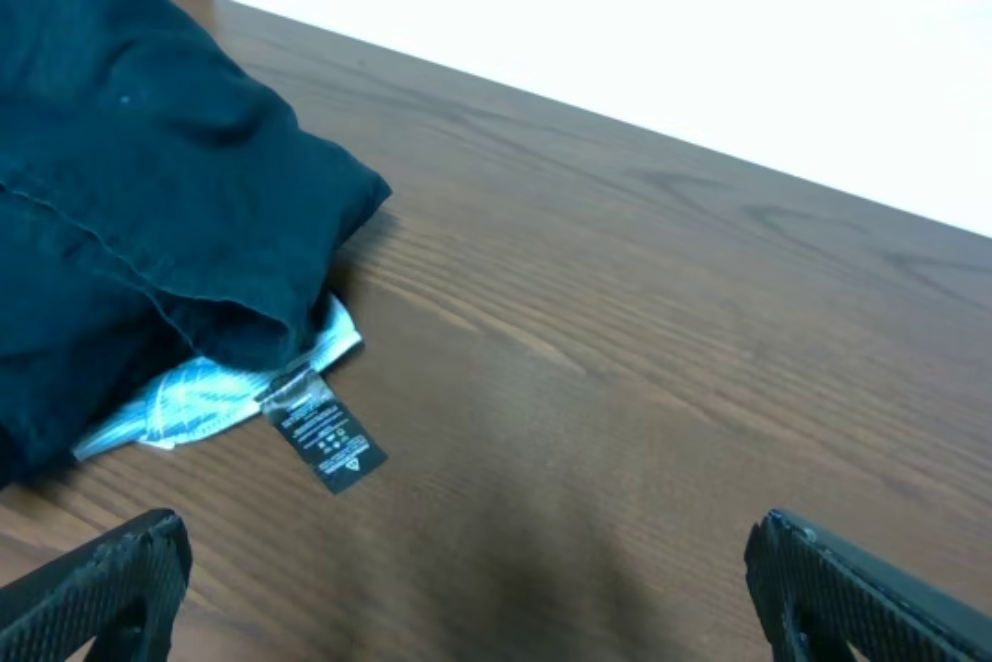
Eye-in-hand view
the tag at pixel (304, 407) camera distance: 276 millimetres
left or right the tag at pixel (304, 407): Left
